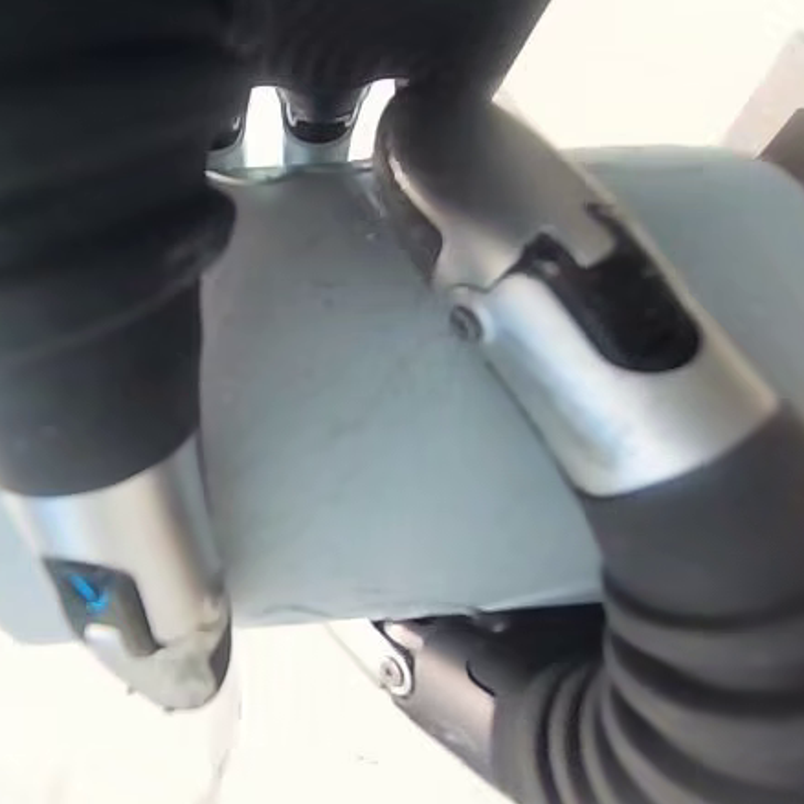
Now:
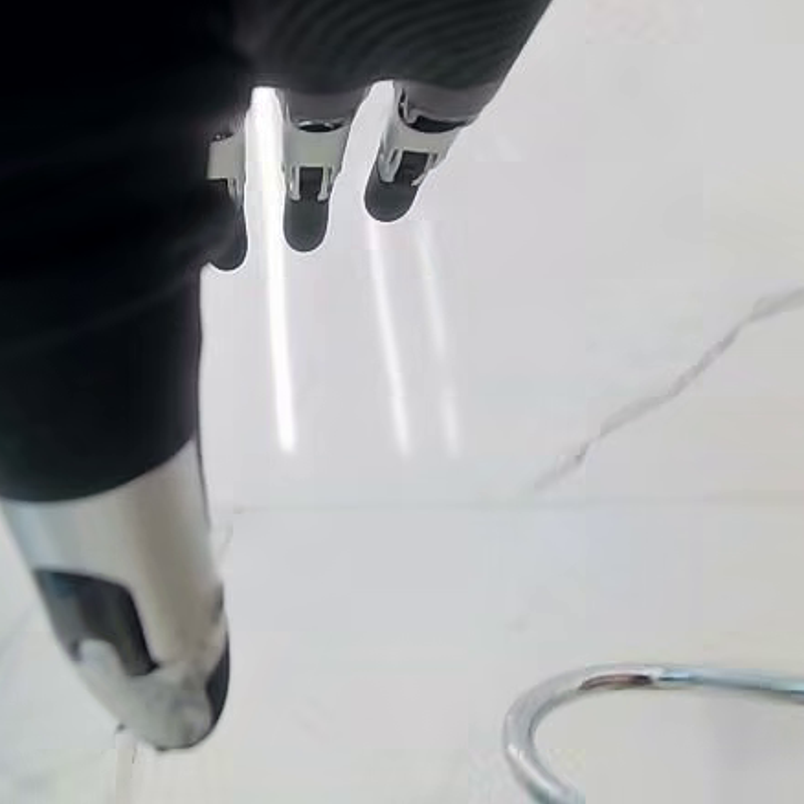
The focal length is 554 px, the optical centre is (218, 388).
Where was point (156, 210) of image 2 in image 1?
on the gripper
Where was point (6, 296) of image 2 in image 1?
on the gripper
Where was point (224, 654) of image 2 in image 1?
on the gripper
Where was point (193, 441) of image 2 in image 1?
on the gripper
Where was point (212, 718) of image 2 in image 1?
on the gripper
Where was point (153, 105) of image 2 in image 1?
on the gripper
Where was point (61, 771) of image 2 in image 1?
out of view
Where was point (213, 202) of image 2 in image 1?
on the gripper
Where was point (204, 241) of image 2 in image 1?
on the gripper
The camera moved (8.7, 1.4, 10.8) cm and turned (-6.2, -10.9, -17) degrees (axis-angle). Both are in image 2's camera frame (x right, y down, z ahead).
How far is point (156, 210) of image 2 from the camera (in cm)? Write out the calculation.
Same point in image 1: it moves with the camera, so can't triangulate
Estimated depth ≈ 5.2 cm
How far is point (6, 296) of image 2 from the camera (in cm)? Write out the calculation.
Same point in image 1: it moves with the camera, so can't triangulate
Estimated depth ≈ 4.5 cm
